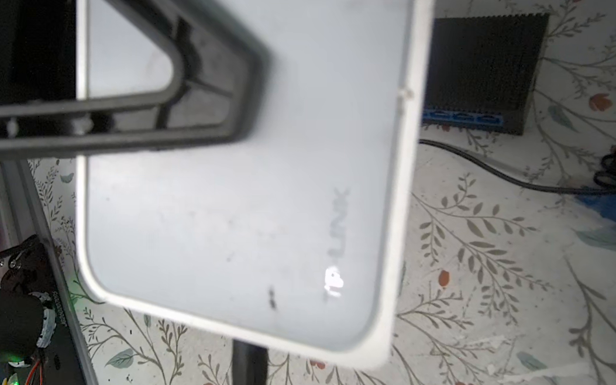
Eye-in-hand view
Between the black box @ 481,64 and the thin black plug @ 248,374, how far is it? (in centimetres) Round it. 25
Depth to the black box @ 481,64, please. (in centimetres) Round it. 27
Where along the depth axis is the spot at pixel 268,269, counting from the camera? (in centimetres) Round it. 7
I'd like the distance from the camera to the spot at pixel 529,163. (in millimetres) 268
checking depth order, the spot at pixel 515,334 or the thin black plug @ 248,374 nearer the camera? thin black plug @ 248,374
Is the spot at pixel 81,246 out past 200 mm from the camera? no
